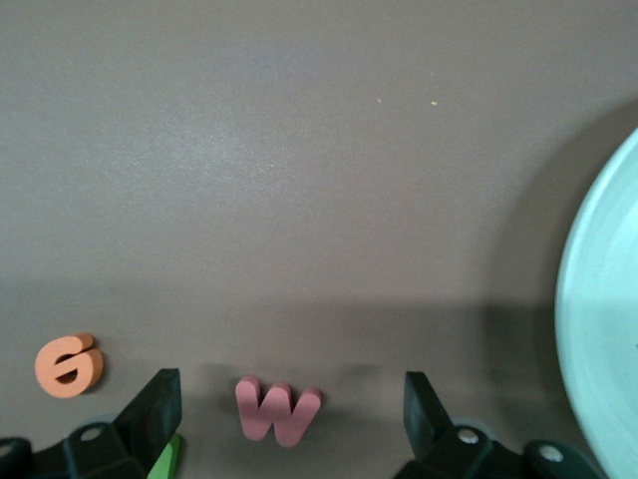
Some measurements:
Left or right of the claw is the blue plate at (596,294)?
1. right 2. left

1. right

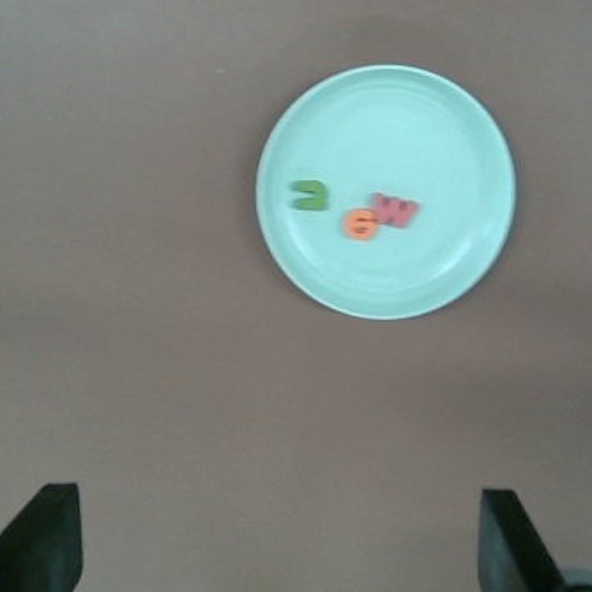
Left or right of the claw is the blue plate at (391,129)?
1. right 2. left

1. right

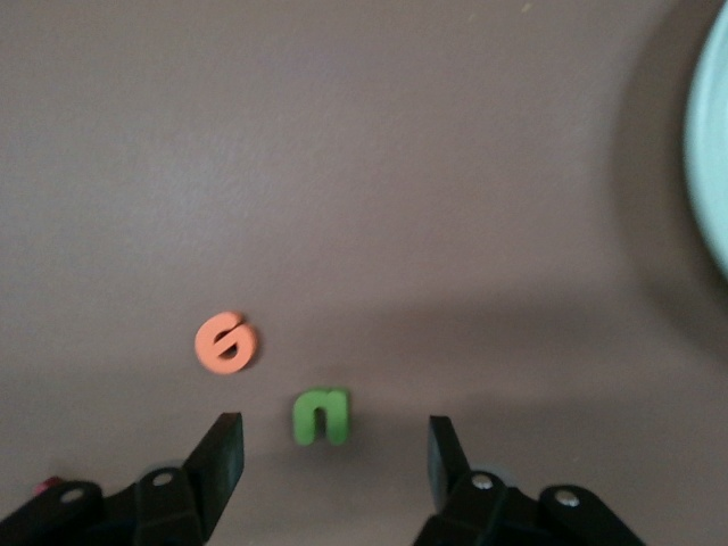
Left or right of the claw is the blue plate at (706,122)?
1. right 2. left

1. right

